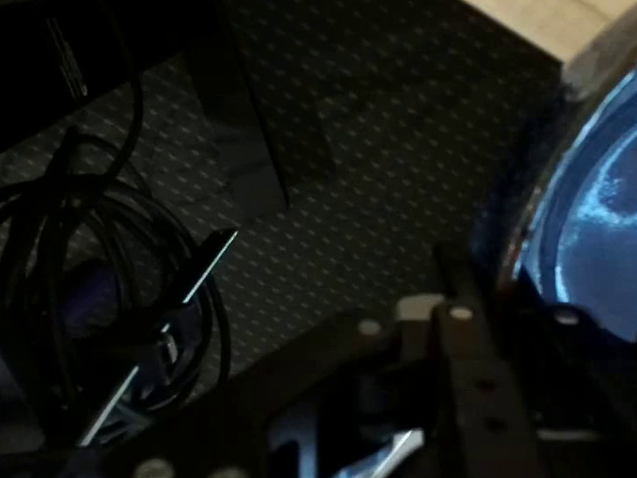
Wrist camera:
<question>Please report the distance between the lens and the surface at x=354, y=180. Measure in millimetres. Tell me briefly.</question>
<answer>Maybe 1018 millimetres.</answer>
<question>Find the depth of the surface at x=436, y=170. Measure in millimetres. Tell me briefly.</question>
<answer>998 millimetres or so.</answer>
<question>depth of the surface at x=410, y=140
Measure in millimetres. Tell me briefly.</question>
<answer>981 millimetres, roughly.</answer>
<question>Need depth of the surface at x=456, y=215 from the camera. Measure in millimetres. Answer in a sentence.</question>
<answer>The camera is 1027 millimetres from the surface at x=456, y=215.</answer>
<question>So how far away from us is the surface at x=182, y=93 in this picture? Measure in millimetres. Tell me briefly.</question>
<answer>Close to 988 millimetres.</answer>
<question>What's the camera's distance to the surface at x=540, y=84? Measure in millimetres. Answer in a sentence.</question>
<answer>That's 924 millimetres.</answer>
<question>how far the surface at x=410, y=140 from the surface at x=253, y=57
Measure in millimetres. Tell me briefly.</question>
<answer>263 millimetres or so.</answer>
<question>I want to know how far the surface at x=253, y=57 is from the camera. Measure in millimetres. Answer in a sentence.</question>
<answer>The surface at x=253, y=57 sits about 955 millimetres away.</answer>
